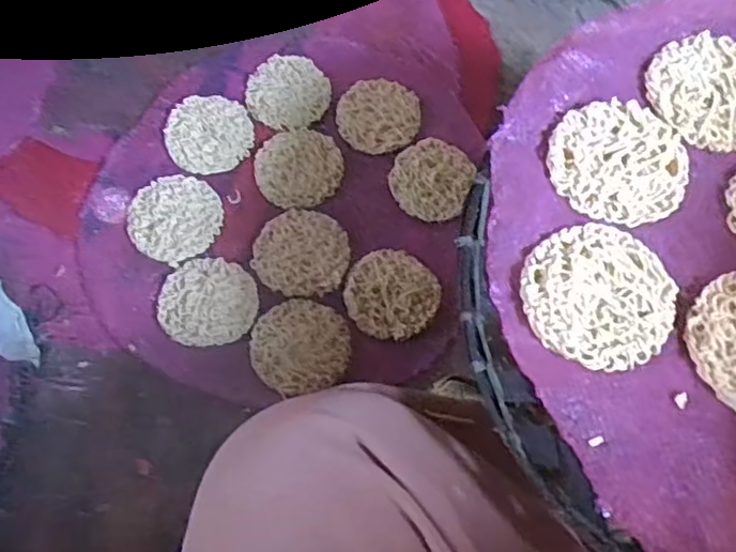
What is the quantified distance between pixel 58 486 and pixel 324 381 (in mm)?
217

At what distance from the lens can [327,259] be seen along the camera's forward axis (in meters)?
0.566

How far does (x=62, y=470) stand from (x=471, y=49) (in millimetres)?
509

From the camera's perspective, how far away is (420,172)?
596 millimetres

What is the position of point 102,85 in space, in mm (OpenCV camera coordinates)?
(-234, -168, 611)

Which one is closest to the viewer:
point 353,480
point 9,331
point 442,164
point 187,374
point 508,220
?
point 353,480

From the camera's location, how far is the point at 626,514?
306 millimetres

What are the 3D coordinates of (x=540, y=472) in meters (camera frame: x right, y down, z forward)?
(0.078, 0.089, 0.313)

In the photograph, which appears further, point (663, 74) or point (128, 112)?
point (128, 112)

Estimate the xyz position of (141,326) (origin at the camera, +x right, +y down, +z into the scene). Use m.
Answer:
(-0.176, 0.040, 0.541)

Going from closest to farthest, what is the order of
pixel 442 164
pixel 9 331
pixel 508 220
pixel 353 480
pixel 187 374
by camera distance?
pixel 353 480
pixel 508 220
pixel 9 331
pixel 187 374
pixel 442 164

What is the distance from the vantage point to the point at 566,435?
0.320 meters

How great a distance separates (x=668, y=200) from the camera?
37.1cm

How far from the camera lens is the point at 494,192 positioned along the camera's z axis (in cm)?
37.3

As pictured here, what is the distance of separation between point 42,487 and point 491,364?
0.380 meters

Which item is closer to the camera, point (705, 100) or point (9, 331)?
point (705, 100)

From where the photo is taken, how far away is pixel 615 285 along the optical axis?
1.147 feet

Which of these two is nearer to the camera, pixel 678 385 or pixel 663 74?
pixel 678 385

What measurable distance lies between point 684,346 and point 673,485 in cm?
7.1

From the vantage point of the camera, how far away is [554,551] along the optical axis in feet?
1.147

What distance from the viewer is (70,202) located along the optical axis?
568 mm

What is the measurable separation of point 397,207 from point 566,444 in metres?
0.313

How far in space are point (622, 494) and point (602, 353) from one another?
0.214ft
